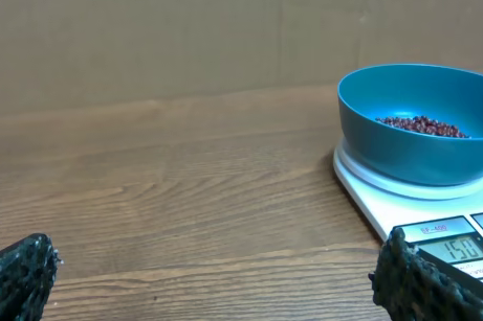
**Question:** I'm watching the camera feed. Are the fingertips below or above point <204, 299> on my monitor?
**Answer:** Above.

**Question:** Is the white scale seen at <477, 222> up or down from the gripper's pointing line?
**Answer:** Down.

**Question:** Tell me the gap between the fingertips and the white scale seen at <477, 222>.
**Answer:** 0.297 m.

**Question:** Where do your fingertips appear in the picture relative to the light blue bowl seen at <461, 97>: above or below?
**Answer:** Below.

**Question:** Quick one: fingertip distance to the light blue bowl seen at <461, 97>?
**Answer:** 0.389 m.

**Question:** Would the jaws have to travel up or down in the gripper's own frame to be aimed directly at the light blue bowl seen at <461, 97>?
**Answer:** Down.

